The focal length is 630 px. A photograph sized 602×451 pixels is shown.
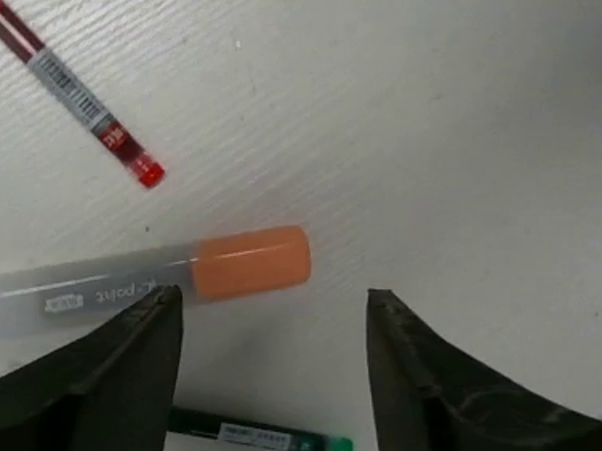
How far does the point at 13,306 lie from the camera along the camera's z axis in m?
0.224

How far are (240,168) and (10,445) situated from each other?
0.604 ft

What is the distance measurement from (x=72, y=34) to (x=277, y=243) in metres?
0.104

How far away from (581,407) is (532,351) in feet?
0.142

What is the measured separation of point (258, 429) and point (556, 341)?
14.4 centimetres

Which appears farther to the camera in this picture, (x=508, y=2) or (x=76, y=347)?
(x=508, y=2)

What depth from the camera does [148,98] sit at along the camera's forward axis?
0.746ft

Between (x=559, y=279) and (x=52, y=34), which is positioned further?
(x=559, y=279)

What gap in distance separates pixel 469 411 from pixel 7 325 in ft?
0.643

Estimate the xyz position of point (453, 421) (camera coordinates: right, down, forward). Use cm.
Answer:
(1.7, 2.2, 7.2)

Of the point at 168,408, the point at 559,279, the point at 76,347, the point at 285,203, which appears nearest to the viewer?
the point at 76,347

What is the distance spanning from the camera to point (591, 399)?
302 mm

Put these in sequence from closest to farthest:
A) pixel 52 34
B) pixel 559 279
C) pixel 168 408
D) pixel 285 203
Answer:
pixel 168 408, pixel 52 34, pixel 285 203, pixel 559 279

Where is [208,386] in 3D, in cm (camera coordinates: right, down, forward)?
(-3.7, 6.4, 24.9)

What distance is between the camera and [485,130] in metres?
0.266

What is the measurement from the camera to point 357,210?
0.255 metres

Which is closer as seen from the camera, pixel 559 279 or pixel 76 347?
pixel 76 347

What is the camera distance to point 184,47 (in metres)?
0.228

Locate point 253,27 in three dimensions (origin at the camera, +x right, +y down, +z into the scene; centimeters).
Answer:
(-1.8, -7.4, 23.4)

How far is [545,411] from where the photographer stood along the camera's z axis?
3.02 inches

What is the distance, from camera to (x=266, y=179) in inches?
9.59

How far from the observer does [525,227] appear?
278 mm

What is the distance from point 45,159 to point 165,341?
0.118 metres
